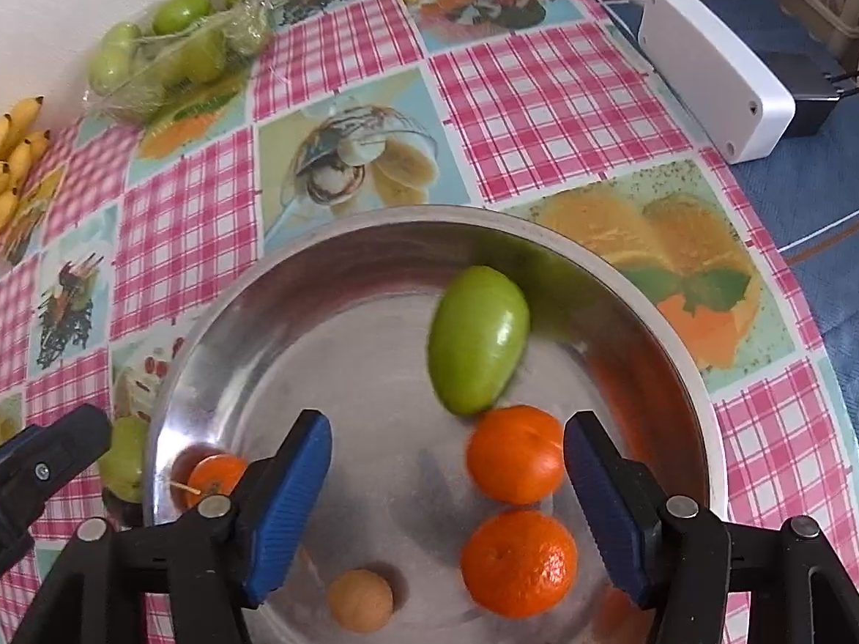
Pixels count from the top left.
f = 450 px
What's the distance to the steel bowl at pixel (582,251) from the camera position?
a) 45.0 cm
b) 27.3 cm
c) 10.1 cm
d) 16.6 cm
d
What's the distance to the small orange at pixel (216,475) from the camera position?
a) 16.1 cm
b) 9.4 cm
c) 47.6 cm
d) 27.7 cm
a
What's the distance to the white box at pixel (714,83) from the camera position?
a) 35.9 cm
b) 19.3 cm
b
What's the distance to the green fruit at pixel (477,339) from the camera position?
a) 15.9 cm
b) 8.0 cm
a
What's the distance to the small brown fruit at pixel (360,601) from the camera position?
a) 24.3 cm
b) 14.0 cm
b
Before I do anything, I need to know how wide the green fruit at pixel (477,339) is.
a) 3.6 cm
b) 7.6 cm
a
